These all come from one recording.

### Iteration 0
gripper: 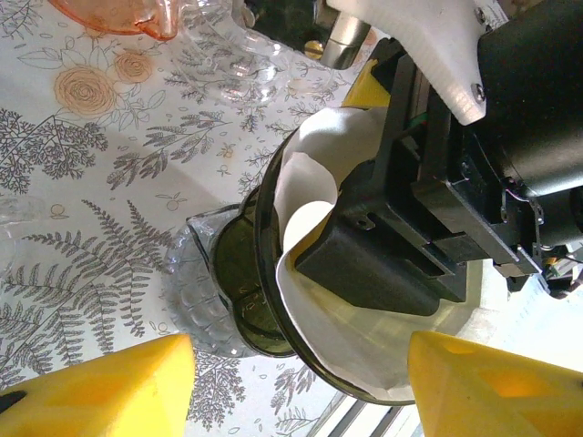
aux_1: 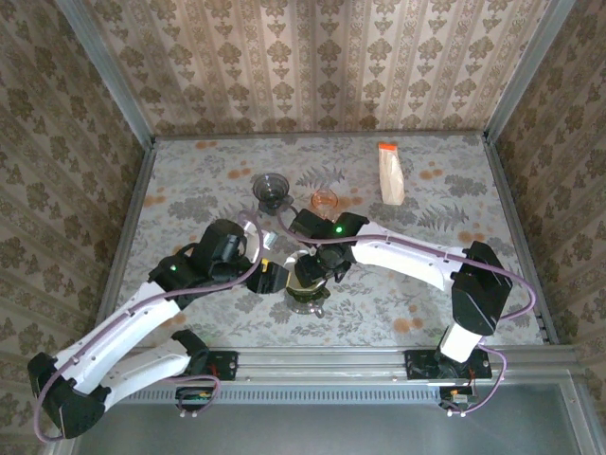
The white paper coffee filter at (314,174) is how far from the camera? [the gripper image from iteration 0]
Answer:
Roughly 108 mm from the viewpoint.

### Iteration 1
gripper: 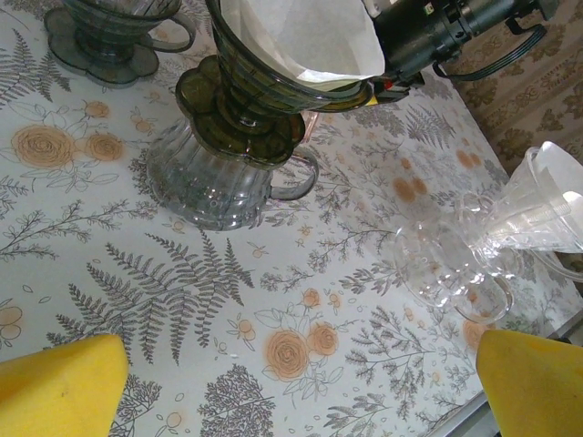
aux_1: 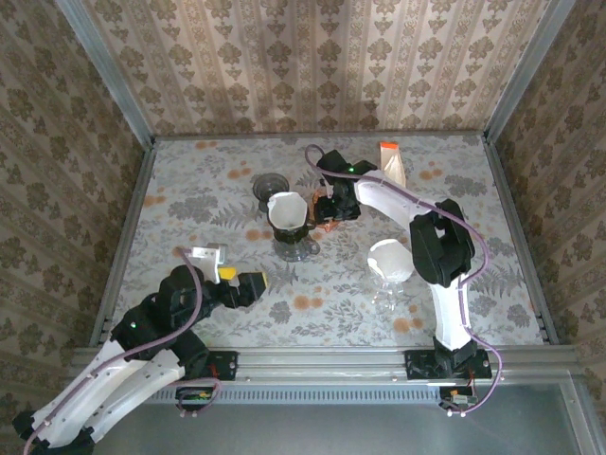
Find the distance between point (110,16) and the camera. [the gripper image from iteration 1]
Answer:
261 mm, roughly.
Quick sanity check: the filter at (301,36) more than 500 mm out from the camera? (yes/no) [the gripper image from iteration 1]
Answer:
no
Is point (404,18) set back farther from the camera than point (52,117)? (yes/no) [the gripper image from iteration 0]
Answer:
no
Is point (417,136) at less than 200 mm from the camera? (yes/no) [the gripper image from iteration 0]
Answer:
yes
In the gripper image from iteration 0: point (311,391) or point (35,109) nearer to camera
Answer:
The closer one is point (35,109).
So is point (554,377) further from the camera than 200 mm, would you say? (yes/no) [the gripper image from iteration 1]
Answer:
no
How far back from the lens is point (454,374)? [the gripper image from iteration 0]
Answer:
Its depth is about 68 mm.
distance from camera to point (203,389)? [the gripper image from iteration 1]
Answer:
Somewhere near 251 mm.
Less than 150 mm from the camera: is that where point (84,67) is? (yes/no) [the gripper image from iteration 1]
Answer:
no
